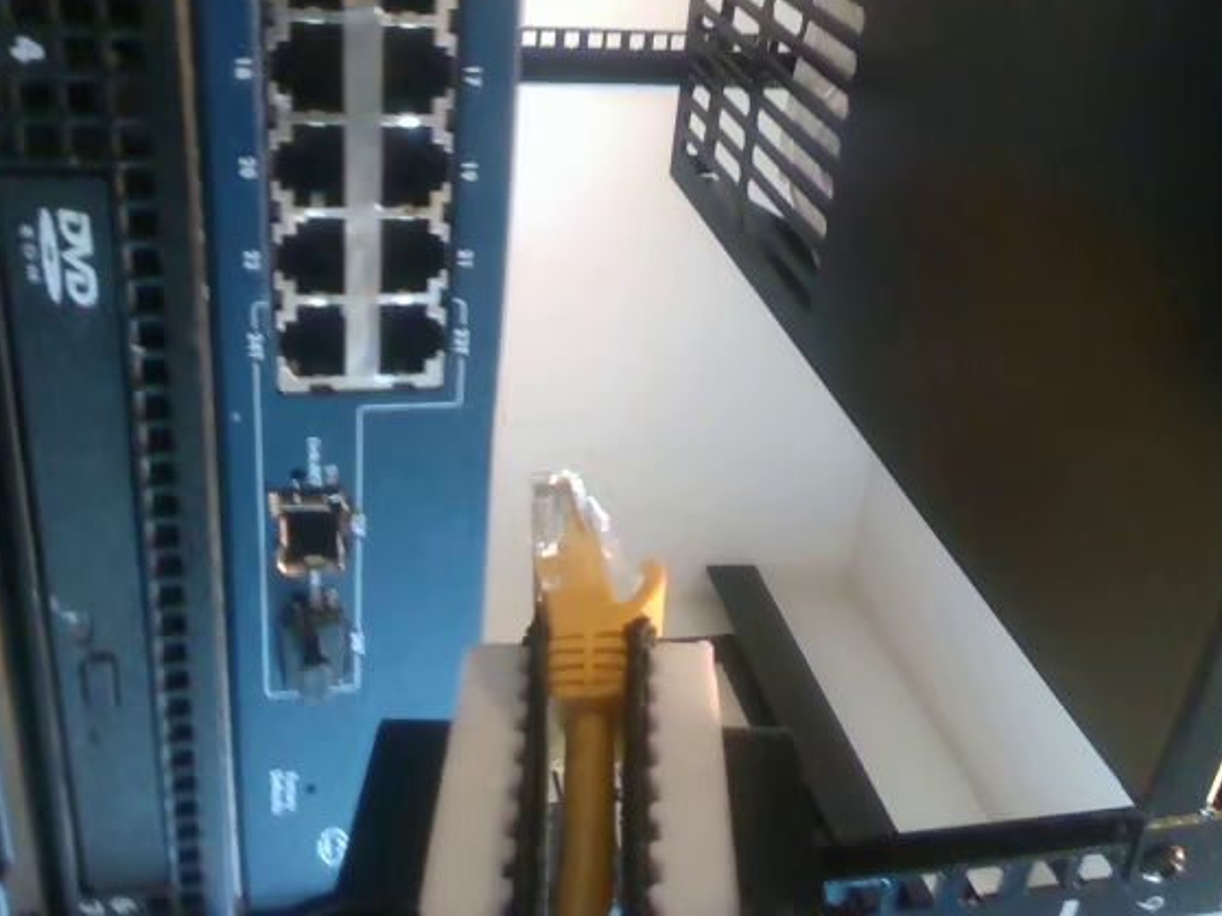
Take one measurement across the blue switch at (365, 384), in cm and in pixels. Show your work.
Real size ≈ 4.3 cm
Edges: (221, 384), (495, 384)
Size in the image = 495 - 221 = 274 px
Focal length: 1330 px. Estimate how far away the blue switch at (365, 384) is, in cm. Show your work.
Distance = focal length × real size / size in the image = 1330 × 4.3 / 274 = 20.9 cm
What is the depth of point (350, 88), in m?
0.189
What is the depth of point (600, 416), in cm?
300.6
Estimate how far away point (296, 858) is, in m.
0.259
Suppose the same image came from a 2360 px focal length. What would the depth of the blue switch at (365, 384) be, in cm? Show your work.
Distance = focal length × real size / size in the image = 2360 × 4.3 / 274 = 37.0 cm
